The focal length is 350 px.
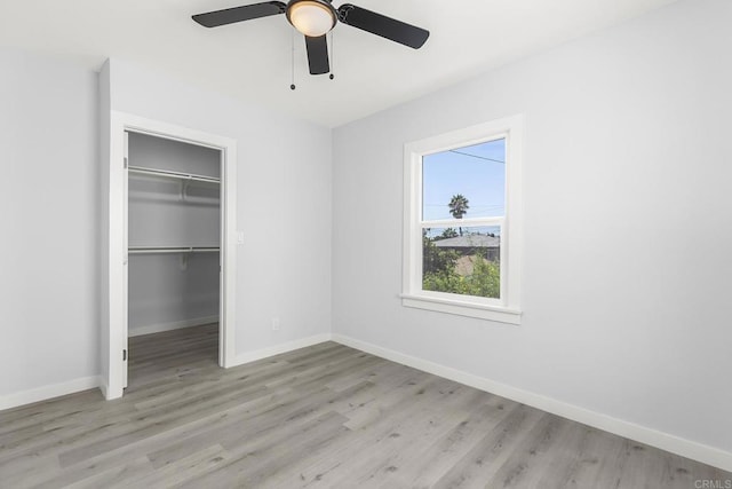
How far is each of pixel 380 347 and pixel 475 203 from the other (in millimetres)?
1729

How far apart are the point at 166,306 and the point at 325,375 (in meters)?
2.67

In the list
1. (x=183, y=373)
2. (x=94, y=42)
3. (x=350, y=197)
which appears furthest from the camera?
(x=350, y=197)

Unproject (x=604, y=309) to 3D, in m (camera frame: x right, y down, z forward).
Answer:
(1.50, 0.41, 2.18)

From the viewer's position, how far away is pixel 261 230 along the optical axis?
348cm

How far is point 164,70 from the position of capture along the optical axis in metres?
2.75

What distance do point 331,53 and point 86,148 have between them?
2.07m

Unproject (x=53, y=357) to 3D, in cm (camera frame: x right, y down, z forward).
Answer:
(-235, 85, 260)

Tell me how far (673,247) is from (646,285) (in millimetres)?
251

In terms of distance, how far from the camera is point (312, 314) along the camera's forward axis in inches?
156

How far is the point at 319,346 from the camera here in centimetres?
389

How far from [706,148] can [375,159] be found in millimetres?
2488

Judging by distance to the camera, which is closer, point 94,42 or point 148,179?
point 94,42

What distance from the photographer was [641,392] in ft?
6.73

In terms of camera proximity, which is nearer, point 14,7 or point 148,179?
point 14,7

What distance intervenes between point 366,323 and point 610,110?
2.76 metres

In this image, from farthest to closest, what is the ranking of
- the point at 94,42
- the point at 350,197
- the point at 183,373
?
1. the point at 350,197
2. the point at 183,373
3. the point at 94,42

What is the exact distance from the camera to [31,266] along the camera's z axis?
8.25 ft

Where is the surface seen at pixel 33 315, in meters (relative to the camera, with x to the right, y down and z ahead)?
(-2.42, 0.52, 2.53)

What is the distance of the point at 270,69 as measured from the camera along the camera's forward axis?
8.93ft

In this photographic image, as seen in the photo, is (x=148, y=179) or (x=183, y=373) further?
(x=148, y=179)

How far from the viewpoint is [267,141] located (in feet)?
11.5

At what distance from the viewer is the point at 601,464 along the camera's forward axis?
185 centimetres
